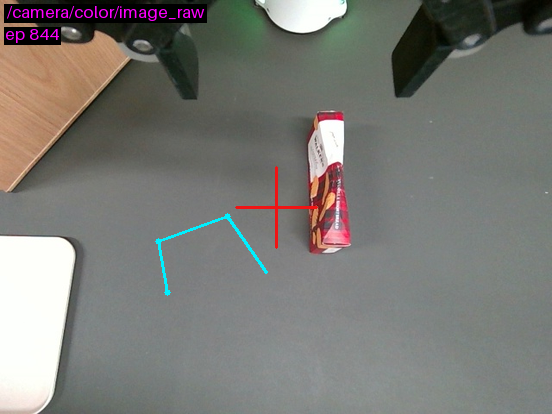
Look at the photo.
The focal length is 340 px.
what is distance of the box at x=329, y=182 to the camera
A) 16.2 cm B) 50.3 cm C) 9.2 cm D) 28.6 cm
B)
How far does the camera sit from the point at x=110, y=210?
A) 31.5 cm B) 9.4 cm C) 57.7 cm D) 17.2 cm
C)
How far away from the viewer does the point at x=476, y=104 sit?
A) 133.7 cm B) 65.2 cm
B)
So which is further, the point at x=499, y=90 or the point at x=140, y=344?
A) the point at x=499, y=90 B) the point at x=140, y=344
A)
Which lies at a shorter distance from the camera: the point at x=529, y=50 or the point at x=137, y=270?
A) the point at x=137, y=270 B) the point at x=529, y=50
A)
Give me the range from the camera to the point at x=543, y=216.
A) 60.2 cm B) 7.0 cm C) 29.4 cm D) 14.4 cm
A)
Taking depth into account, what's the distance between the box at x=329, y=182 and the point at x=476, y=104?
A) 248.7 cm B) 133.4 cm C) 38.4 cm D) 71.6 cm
C)
